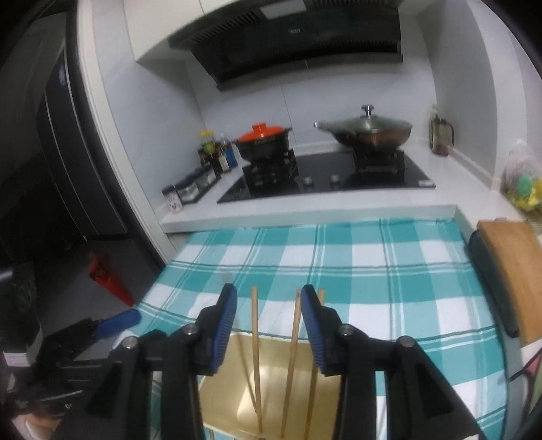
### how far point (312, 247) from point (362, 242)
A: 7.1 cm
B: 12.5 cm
B

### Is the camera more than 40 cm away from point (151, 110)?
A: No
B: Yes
B

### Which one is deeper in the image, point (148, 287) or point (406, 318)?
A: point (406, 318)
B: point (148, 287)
B

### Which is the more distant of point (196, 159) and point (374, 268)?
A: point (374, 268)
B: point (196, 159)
B

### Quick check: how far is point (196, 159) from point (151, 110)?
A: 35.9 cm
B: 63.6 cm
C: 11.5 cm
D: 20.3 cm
A

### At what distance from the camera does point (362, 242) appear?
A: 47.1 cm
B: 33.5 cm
A

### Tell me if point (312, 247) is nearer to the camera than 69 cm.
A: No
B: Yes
B

